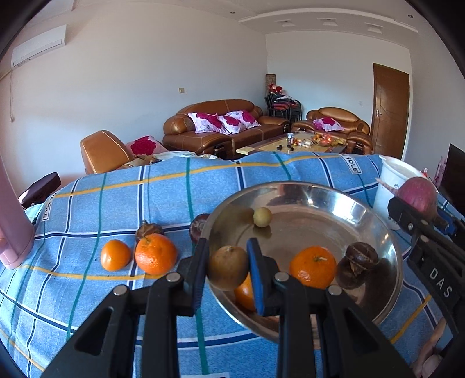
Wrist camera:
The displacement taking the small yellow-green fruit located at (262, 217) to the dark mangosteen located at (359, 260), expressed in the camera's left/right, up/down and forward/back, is 3.6 inches right, 1.6 inches down and 3.5 inches back.
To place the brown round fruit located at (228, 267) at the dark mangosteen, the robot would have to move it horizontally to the right in the image.
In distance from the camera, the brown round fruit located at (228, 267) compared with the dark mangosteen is closer.
